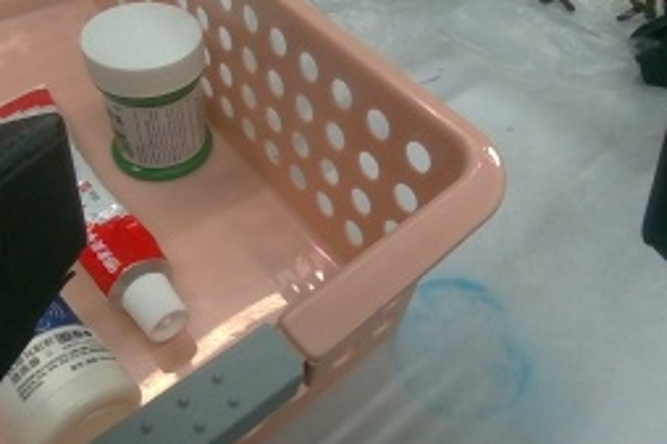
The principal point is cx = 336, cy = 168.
[request] How is the white-capped jar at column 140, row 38 positioned relative to the camera? Give its x, y, z in inches, where the axes are x right, y down, z forward.
[reply] -2.6, -1.7, 7.5
[request] where is the blue label relative to the camera? answer as x, y, z in inches, using x right, y down, z forward.
[reply] -2.8, 1.6, 5.9
[request] The camera defines the axes x right, y down, z forward. What's the position of the small white bottle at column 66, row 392 relative to it in inches?
[reply] -2.5, 2.1, 5.3
